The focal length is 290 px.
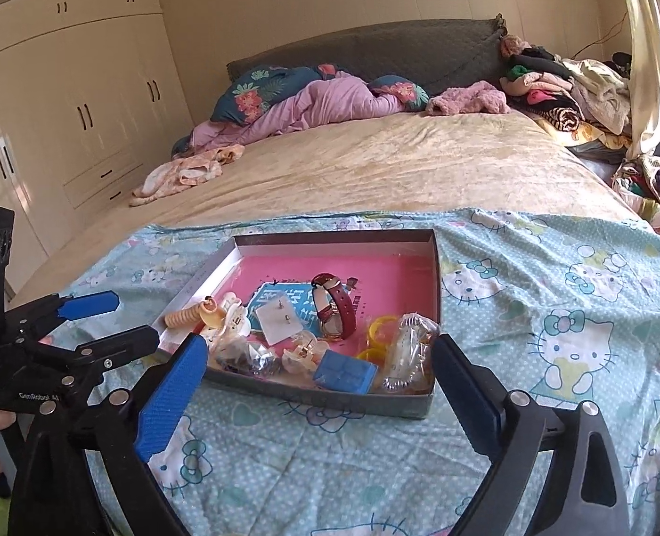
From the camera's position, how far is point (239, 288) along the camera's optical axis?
382 mm

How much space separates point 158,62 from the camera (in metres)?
1.92

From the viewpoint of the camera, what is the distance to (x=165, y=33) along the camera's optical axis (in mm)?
1858

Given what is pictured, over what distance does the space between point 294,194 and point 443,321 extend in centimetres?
45.4

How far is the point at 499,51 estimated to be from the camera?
1.23 m

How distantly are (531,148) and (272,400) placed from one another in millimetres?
886

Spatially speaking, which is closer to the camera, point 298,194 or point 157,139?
point 298,194

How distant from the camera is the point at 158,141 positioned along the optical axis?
216.3cm

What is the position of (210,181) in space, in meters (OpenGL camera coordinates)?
(-0.428, 0.309, -0.943)

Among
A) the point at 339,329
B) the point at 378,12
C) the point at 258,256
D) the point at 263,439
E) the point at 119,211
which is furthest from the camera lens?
the point at 378,12

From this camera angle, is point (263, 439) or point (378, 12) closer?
point (263, 439)

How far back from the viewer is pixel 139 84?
70.61 inches

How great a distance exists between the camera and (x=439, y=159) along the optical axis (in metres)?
0.65

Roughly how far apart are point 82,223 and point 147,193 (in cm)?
127.4

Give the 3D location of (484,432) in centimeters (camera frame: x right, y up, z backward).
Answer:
(4.5, -4.8, -6.5)

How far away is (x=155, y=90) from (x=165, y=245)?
2.51m

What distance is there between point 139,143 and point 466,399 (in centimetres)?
279.7

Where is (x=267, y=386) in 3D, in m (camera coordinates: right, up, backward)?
(-0.051, -0.098, -0.220)

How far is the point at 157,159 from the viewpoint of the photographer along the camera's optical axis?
7.226 ft

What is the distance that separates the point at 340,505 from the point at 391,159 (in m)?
0.71

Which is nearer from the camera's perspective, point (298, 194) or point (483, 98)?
point (298, 194)

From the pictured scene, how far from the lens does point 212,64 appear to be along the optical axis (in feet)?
6.72

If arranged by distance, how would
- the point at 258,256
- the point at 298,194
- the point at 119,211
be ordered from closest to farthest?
the point at 258,256, the point at 298,194, the point at 119,211
